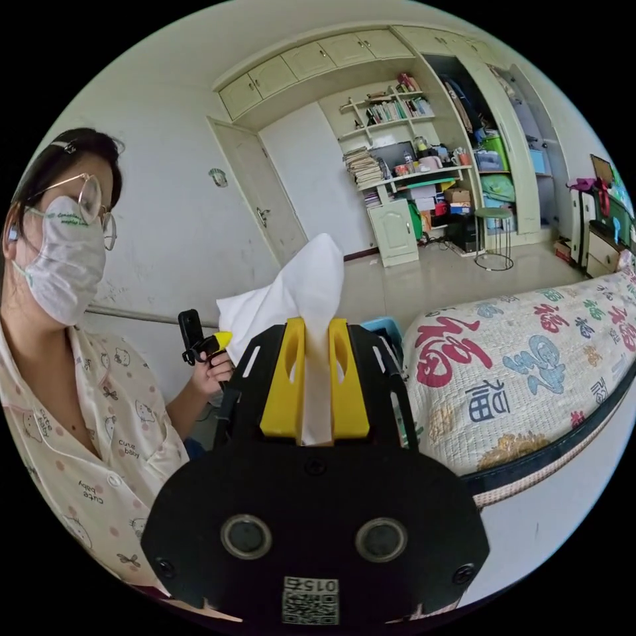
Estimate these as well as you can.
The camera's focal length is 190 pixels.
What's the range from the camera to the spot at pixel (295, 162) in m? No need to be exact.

4.1 m, roughly.

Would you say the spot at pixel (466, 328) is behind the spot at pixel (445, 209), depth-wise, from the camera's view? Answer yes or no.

No.

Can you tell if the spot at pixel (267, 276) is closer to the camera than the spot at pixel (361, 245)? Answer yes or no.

Yes.

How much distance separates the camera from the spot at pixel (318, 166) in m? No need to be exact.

4.1 m, roughly.

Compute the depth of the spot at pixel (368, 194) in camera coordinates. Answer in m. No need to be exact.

That's 3.7 m.

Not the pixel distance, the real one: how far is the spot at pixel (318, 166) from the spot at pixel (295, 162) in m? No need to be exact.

Around 0.7 m, point to point.

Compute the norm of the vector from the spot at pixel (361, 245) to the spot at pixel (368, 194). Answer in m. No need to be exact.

Close to 1.7 m.

